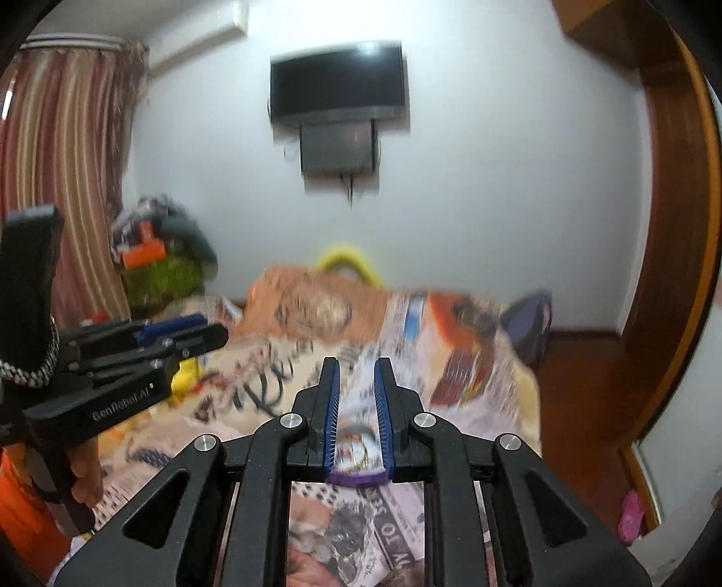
In this photo, does the tin near (357, 456) lie less than 8 inches from the point the shot was taken from? True or false? False
Which is nearer to us in this shot, the wall-mounted TV near (337, 81) or the point at (348, 430)? The point at (348, 430)
Report the depth value at the point at (251, 307). About 31.5 inches
Along the viewing direction, how far away is the point at (420, 396)? About 18.5 inches
Which is farther out, the point at (394, 437) or the point at (438, 94)? The point at (438, 94)
